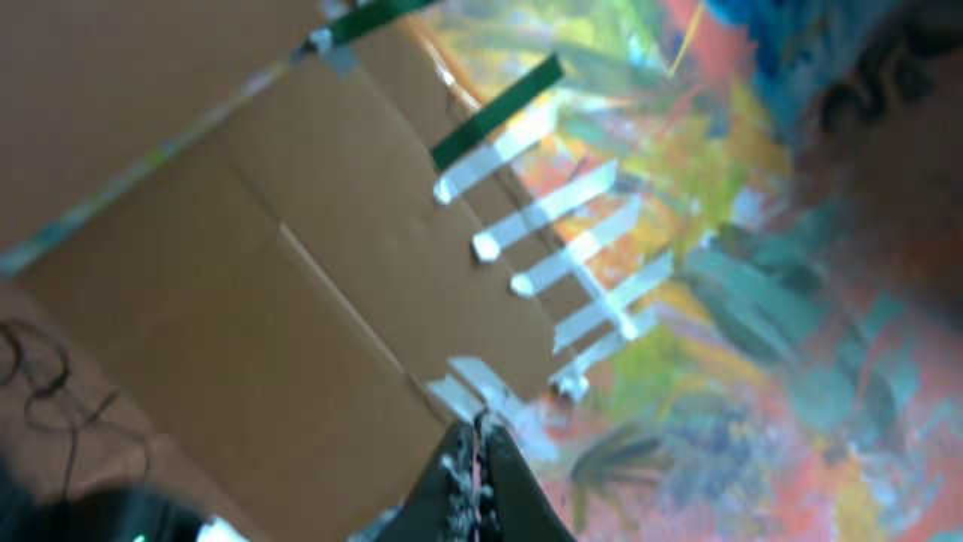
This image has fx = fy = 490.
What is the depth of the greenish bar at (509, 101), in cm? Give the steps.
Real size ≈ 31.4 cm
Edge pixels: (435, 161), (558, 64)
Size in the image = √((558 - 435)² + (161 - 64)²) = 157 px
Depth = focal length × real size / size in the image = 490 × 31.4 / 157 = 98.0 cm
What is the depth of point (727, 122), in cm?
104.0
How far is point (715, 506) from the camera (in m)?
1.173
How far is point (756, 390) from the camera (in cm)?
114.2
